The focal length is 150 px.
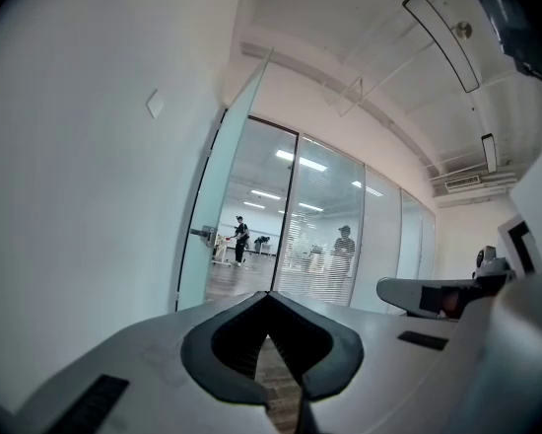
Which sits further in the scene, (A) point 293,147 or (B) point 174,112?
(A) point 293,147

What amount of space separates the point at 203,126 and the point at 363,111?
2604 mm

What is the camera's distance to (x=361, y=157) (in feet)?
6.249

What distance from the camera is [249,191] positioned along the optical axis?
141.6 cm

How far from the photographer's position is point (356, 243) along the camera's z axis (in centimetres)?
175.0

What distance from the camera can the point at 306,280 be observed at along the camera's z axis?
59.49 inches

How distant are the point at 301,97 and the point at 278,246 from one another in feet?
6.363

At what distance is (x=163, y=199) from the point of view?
2.453 feet

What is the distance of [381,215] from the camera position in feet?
6.365

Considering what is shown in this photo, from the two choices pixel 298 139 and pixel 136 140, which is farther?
pixel 298 139

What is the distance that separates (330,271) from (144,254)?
68.06 inches

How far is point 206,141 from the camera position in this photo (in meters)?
1.281

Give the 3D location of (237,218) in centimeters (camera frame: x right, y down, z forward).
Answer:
(-30.3, 1.3, 134.5)

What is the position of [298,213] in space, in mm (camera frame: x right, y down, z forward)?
(282, -36, 1534)

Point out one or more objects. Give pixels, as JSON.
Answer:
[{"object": "door", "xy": [216, 193]}]

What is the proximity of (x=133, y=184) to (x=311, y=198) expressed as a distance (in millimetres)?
1516

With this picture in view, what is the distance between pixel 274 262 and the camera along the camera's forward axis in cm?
147.9
